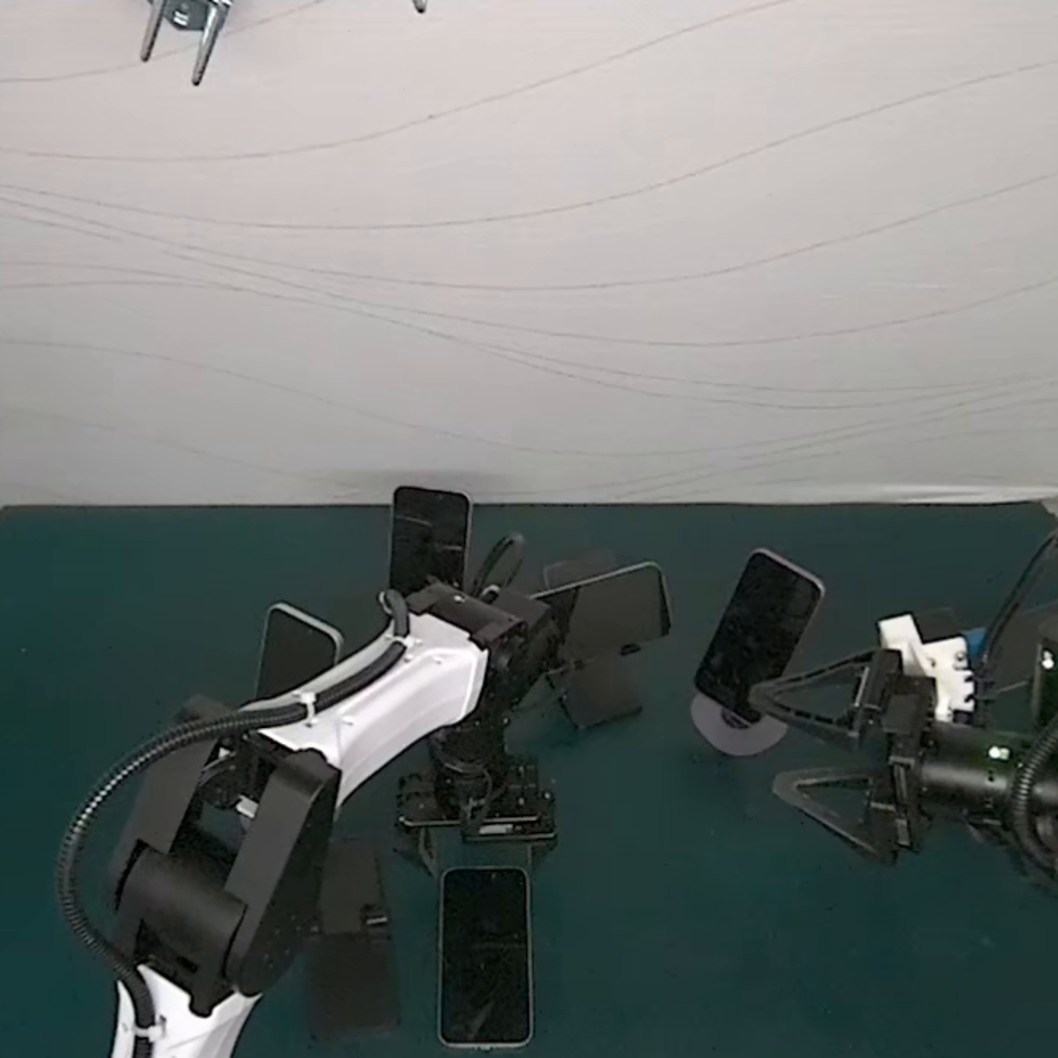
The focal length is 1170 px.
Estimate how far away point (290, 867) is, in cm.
55.8
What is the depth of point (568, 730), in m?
1.069
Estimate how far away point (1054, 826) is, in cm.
60.2
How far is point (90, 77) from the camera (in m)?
0.918
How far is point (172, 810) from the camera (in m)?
0.580
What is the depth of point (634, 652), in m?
1.046
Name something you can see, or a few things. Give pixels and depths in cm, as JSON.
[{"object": "front phone black landscape", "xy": [493, 972], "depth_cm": 90.0}, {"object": "right tilted black phone", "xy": [771, 590], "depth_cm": 97.6}, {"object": "centre landscape black phone", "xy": [550, 628], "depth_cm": 87.1}]
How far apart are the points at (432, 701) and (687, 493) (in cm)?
62.5
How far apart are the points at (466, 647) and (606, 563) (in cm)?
34.8
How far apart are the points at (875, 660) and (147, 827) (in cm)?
41.1
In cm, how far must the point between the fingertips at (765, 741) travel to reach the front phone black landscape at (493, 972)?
30.3
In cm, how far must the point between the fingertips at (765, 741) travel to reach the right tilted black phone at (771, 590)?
25.9
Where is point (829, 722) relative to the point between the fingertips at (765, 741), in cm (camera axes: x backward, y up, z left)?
8.3, 2.0, -1.7
